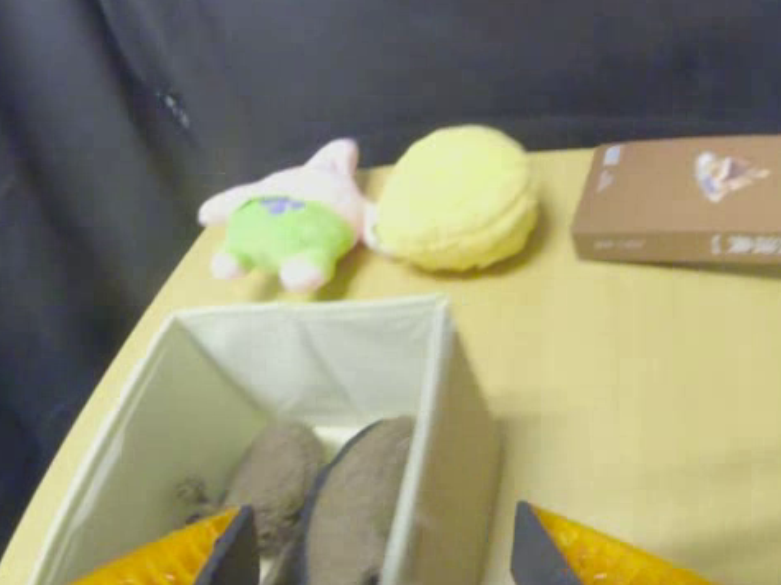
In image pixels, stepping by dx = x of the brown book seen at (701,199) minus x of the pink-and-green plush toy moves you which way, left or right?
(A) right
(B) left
(A)
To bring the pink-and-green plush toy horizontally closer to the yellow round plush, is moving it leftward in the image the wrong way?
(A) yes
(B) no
(A)
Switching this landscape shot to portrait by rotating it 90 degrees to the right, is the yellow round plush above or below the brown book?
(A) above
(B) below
(A)
